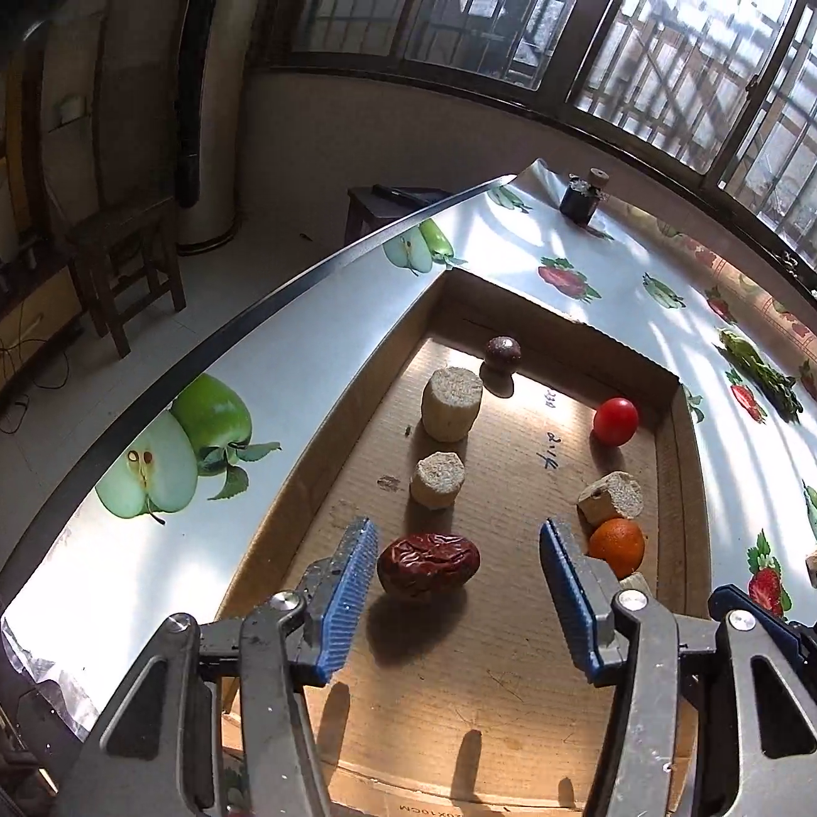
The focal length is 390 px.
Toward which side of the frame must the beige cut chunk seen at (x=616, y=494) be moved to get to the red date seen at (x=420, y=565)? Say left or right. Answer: left
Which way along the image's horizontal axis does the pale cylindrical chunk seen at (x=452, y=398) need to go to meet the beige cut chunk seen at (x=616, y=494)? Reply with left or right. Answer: right
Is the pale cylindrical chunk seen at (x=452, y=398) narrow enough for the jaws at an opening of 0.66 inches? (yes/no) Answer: No.
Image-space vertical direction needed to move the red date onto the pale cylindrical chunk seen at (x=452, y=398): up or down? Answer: up
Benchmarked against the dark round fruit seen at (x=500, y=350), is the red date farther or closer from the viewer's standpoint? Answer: closer
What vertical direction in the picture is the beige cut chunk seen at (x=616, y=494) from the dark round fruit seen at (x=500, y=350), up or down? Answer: down
